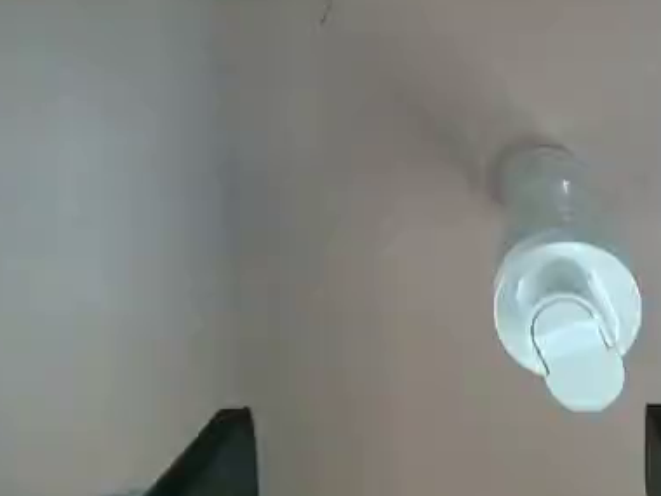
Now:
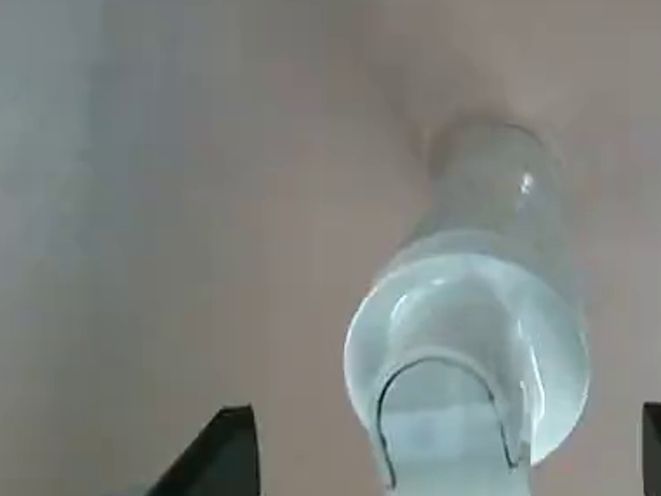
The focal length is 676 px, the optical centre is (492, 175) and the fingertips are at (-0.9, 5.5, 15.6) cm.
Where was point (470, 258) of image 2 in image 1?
[551, 247]
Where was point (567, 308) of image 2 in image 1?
[622, 264]
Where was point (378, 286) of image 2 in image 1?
[502, 278]
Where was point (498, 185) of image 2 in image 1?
[549, 193]
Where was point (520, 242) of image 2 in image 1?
[581, 231]
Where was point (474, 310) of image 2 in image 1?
[565, 275]
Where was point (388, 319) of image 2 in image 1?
[516, 297]
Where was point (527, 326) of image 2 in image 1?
[599, 279]
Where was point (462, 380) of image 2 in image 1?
[573, 309]
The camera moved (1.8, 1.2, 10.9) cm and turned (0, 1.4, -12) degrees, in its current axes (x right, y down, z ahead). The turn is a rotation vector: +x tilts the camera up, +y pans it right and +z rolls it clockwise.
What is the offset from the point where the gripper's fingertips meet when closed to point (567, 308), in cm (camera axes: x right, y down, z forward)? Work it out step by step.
In image 1: (622, 264)
Lens distortion: small, but the shift is too small to rely on once the turn is undone
Estimated depth ≈ 16.4 cm
Right of the camera = (x - centre x) × depth / focal length = (567 - 492) × 16.4 / 676 = 1.8 cm
Down from the camera = (y - centre y) × depth / focal length = (308 - 175) × 16.4 / 676 = 3.2 cm
Offset = (right, down, depth) - fingertips = (1.8, 3.2, 16.4) - (-0.9, 5.5, 15.6) = (2.7, -2.3, 0.8) cm
Between the fingers? no
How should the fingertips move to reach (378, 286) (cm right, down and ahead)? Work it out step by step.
In image 1: (502, 278)
Lens distortion: small
Corrected for the turn = (502, 278) rotated by (0, -1.4, 12) degrees = (464, 276)
Parallax in x = 464 - 378 = 86 px
Pixels from centre = 464 - 492 = -28 px
Depth = (focal length × move right - pixels from centre × move ahead) / parallax = (676 × 1.8 - (-28) × 10.9) / 86 = (1216.8 - (-305.2)) / 86 = 1522 / 86 = 17.7 cm
Right of the camera = (x - centre x) × depth / focal length = (378 - 492) × 17.7 / 676 = -3.0 cm
Down from the camera = (y - centre y) × depth / focal length = (286 - 175) × 17.7 / 676 = 2.9 cm
Offset = (right, down, depth) - fingertips = (-3.0, 2.9, 17.7) - (-0.9, 5.5, 15.6) = (-2.1, -2.6, 2.1) cm
Between the fingers? no
